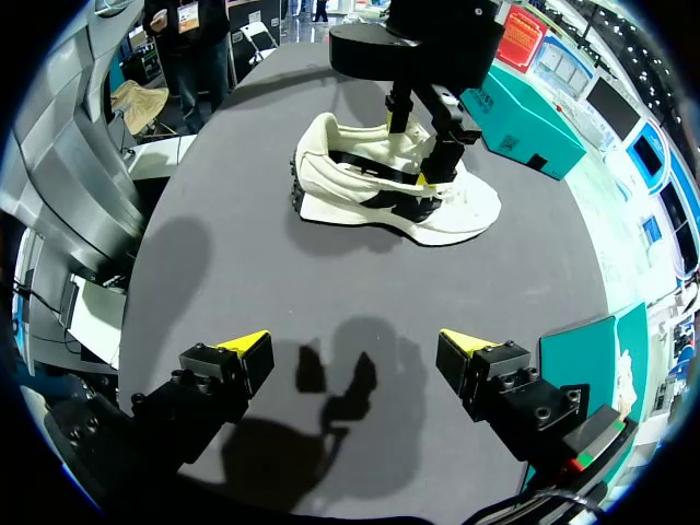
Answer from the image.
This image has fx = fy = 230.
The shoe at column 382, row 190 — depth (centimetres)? 23.0
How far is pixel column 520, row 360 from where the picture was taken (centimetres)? 6.2
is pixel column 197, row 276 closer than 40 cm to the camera yes
